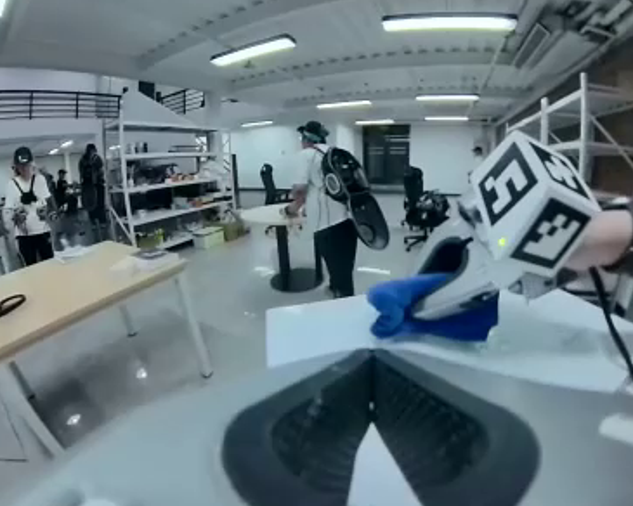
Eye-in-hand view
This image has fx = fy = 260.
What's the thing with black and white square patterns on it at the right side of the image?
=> It's a white cube with black fiducial-style markers on its faces, mounted on a hand-held gripper.
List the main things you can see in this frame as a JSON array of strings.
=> ["gripper jaws", "marker cube", "blue cloth", "white tabletop", "wooden-top table", "round table", "office chairs", "shelving units", "people", "backpack", "ceiling lights", "railing"]
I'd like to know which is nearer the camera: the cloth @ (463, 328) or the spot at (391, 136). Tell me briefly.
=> Going with the cloth @ (463, 328).
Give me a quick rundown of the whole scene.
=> It's a bright indoor workspace with white walls, long ceiling lights and a shiny floor, with several people standing around. In the foreground a gripper's dark jaws point at a white tabletop, where a second gripper with a marker cube is at a blue cloth. Further back there are tables, black office chairs and shelves loaded with assorted items.
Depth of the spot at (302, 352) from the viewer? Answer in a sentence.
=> It's roughly 0.9 feet from the lens.
